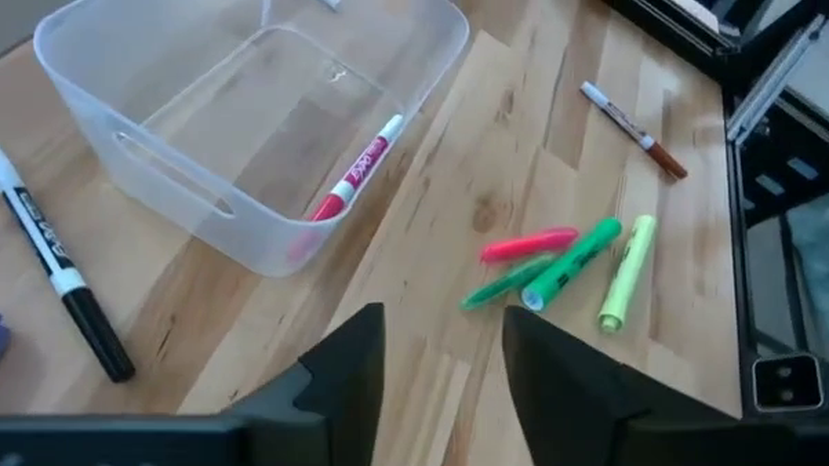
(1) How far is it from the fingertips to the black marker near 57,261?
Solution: 19.5 centimeters.
